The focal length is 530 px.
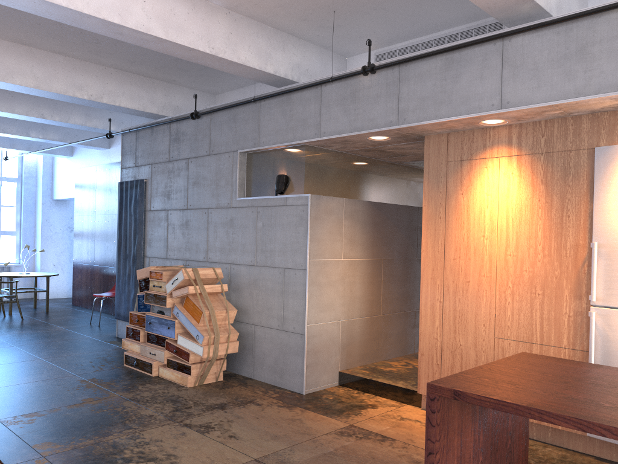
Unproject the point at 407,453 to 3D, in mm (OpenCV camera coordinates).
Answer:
(597, 1644, 4193)

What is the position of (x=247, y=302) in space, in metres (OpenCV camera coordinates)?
(-1.00, 0.71, 6.39)

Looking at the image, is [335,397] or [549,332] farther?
[335,397]

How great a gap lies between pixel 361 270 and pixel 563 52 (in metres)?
3.29

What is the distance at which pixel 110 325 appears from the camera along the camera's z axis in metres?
9.70

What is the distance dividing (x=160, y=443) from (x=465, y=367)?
8.99 ft

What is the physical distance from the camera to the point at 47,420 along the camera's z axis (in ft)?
15.5

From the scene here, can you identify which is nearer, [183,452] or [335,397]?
[183,452]

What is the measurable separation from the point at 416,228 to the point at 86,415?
14.6 feet

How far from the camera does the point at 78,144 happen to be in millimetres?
10860

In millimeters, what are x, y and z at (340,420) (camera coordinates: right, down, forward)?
(84, 1626, 4929)

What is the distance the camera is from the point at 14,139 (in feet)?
38.5

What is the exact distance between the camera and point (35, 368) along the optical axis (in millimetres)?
6496

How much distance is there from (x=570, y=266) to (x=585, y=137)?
104 cm

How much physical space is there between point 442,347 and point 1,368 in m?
5.24

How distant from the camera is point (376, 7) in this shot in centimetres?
529

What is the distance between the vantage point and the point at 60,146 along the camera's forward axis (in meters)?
10.1

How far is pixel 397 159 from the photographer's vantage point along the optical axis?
6.88m

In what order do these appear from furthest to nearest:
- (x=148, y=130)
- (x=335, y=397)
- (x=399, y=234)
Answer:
(x=148, y=130) → (x=399, y=234) → (x=335, y=397)

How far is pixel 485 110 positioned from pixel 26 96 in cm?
729

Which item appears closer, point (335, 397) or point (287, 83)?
point (335, 397)

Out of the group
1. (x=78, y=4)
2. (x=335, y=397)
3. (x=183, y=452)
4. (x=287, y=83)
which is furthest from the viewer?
(x=287, y=83)

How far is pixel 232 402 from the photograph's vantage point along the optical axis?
5.37 m
